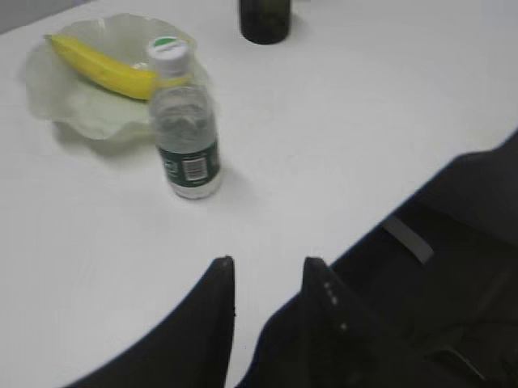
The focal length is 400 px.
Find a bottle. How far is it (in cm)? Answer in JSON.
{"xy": [180, 104], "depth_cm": 33.4}
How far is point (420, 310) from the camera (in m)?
1.000
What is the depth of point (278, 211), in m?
0.423
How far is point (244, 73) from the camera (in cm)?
55.3
